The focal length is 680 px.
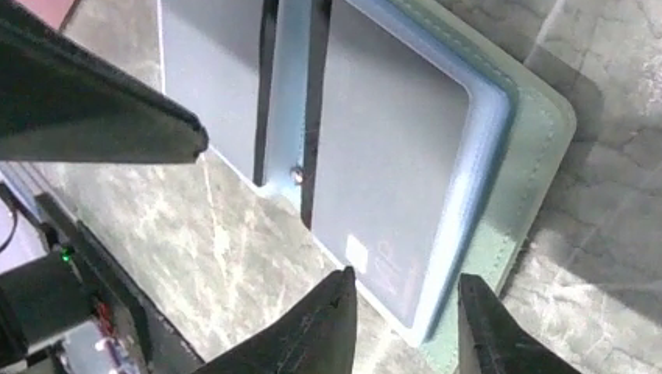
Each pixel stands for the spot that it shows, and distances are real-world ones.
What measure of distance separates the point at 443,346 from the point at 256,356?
0.112 m

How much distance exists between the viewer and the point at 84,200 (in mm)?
522

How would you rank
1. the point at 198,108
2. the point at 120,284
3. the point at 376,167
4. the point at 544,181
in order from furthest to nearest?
the point at 120,284
the point at 198,108
the point at 376,167
the point at 544,181

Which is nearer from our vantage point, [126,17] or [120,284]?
[126,17]

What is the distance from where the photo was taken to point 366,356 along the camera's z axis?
0.245 m

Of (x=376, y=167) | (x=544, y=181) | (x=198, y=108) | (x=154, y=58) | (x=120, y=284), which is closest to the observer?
(x=544, y=181)

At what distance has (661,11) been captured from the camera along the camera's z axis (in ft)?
0.354

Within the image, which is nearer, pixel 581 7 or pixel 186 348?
pixel 581 7

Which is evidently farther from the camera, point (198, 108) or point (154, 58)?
point (154, 58)

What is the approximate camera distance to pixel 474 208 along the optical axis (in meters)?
0.153

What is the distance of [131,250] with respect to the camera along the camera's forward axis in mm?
471

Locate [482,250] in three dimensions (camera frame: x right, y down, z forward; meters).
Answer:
(0.038, 0.016, 0.166)

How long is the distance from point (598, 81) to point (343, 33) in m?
0.066

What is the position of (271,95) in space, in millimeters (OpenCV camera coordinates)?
(-15, -25, 190)

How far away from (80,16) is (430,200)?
0.270 meters

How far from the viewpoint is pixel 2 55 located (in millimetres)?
171

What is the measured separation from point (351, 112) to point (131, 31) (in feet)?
0.571

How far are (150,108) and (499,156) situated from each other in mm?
90

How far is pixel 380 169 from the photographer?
0.173 m

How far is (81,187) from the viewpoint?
0.520m

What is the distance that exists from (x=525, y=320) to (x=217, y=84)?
0.112 m

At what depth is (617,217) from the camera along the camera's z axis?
0.428ft

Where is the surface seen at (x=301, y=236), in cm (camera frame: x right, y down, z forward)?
(-1.0, 1.8, 25.2)
